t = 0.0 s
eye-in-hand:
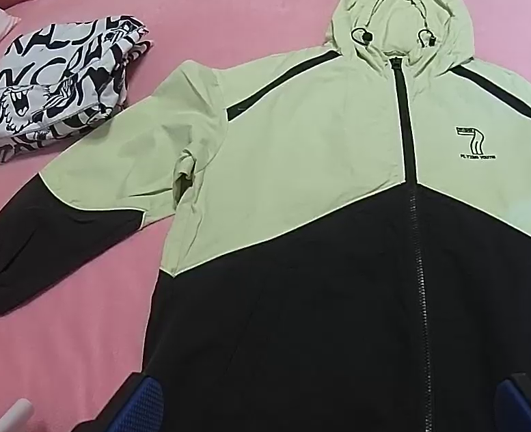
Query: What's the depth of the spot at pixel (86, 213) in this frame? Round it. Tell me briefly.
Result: The depth is 59 cm.
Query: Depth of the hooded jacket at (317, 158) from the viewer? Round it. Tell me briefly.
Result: Estimated at 56 cm.
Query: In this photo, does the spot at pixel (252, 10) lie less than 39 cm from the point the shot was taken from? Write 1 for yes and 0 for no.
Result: 0
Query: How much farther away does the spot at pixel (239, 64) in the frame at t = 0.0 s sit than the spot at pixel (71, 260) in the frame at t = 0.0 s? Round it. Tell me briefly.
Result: Depth difference is 17 cm.
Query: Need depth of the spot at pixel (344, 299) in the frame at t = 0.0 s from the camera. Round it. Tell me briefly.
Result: Roughly 44 cm.
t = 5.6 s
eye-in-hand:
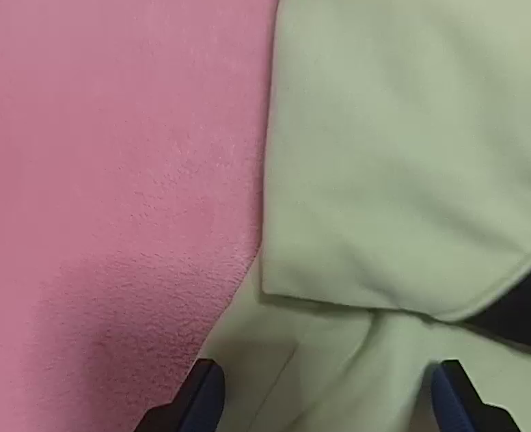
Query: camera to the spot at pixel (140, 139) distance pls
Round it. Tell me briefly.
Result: The depth is 15 cm.
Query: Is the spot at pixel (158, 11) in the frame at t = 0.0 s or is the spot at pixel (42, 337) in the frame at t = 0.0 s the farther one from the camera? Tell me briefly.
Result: The spot at pixel (158, 11) in the frame at t = 0.0 s.
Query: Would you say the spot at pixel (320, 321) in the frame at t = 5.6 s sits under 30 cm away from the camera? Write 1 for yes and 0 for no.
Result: 1
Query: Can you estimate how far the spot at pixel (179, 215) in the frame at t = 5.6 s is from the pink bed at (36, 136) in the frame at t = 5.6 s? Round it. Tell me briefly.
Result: Approximately 8 cm.
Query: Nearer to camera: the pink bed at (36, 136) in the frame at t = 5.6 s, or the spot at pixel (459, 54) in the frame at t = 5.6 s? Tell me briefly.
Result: The spot at pixel (459, 54) in the frame at t = 5.6 s sits closer.
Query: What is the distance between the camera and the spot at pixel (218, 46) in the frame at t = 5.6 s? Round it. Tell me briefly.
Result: 15 cm.
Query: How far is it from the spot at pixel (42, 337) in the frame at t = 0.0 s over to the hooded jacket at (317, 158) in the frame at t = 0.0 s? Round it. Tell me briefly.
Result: Roughly 45 cm in a straight line.
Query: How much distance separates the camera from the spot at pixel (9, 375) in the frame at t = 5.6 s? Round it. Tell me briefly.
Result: Roughly 14 cm.
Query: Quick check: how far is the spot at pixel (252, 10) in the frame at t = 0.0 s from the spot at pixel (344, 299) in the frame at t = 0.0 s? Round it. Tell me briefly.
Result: Just about 66 cm.
